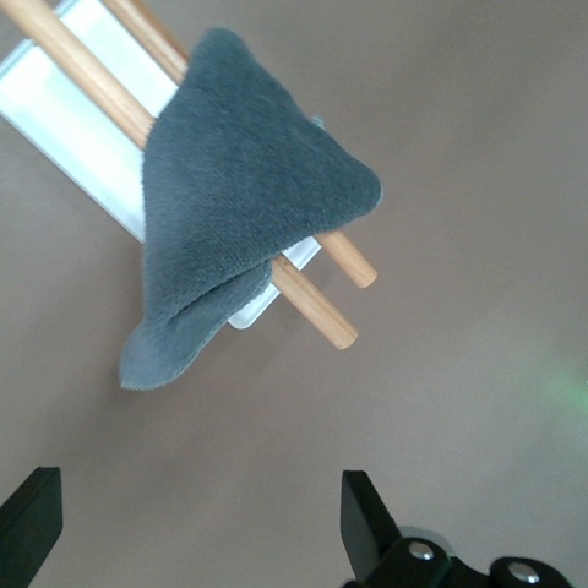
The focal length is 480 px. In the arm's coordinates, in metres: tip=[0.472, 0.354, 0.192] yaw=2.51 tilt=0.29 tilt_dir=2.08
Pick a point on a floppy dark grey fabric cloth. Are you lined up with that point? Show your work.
Floppy dark grey fabric cloth: pixel (244, 178)
Spot straight below the gripper: (150, 333)
Offset right in the image ~ 0.030 m
Offset up in the image ~ 0.103 m
Image right, in the arm's axes = (cos(yaw), sin(yaw)) = (cos(2.51), sin(2.51)) = (-0.807, 0.590)
Image up, in the arm's axes = (-sin(yaw), cos(yaw)) = (-0.590, -0.807)
Move = offset right * image right + offset up * image up = 0.030 * (-0.807, 0.590) + 0.103 * (-0.590, -0.807) = (-0.085, -0.065) m
Goal = tip + move = (0.472, 0.354) + (-0.085, -0.065) = (0.387, 0.289) m
Length of the move = sqrt((-0.085)**2 + (-0.065)**2) = 0.107 m
Lined up (within 0.02 m)? 0.107 >= 0.02, so no
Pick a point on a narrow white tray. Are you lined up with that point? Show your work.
Narrow white tray: pixel (26, 88)
Spot straight below the gripper: (150, 333)
Offset right in the image ~ -0.070 m
Offset up in the image ~ 0.167 m
Image right, in the arm's axes = (cos(yaw), sin(yaw)) = (cos(2.51), sin(2.51)) = (-0.807, 0.590)
Image up, in the arm's axes = (-sin(yaw), cos(yaw)) = (-0.590, -0.807)
Move = offset right * image right + offset up * image up = -0.070 * (-0.807, 0.590) + 0.167 * (-0.590, -0.807) = (-0.042, -0.176) m
Goal = tip + move = (0.472, 0.354) + (-0.042, -0.176) = (0.430, 0.178) m
Length of the move = sqrt((-0.042)**2 + (-0.176)**2) = 0.181 m
Lined up (within 0.02 m)? 0.181 >= 0.02, so no
